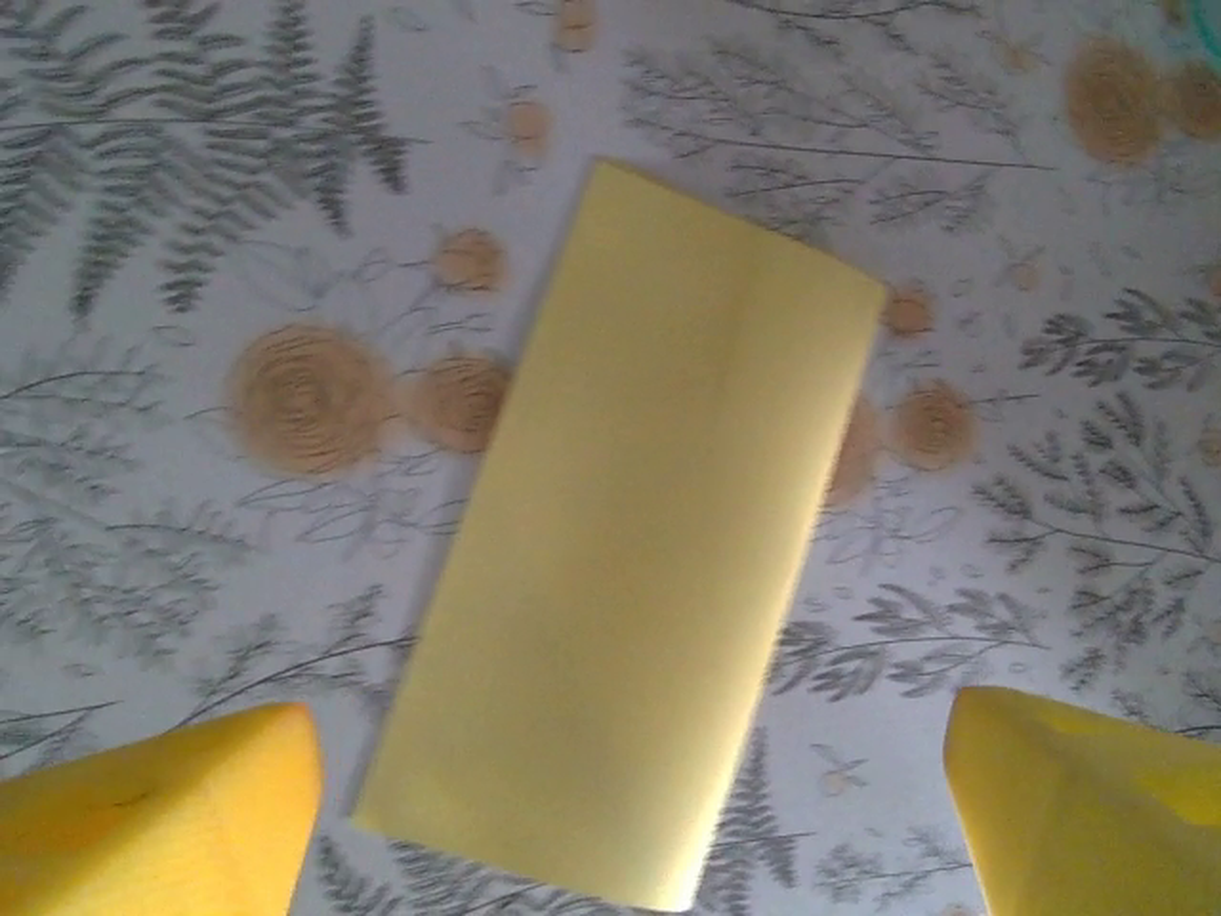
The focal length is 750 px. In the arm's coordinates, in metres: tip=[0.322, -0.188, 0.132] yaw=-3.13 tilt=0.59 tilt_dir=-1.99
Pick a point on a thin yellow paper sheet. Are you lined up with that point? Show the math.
Thin yellow paper sheet: pixel (569, 720)
Where the gripper would land: (513, 618)
Offset right in the picture ~ 0.016 m
Offset up in the picture ~ -0.028 m
Picture right, in the arm's axes = (cos(yaw), sin(yaw)) = (cos(-3.13), sin(-3.13)) = (-1.000, -0.012)
Picture up, in the arm's axes = (-sin(yaw), cos(yaw)) = (0.012, -1.000)
Move = offset right * picture right + offset up * picture up = 0.016 * (-1.000, -0.012) + (-0.028) * (0.012, -1.000) = (-0.016, 0.028) m
New position = tip + move = (0.322, -0.188) + (-0.016, 0.028) = (0.306, -0.160) m
Length of the move = sqrt((-0.016)**2 + 0.028**2) = 0.032 m
Lined up (within 0.02 m)? 0.032 >= 0.02, so no
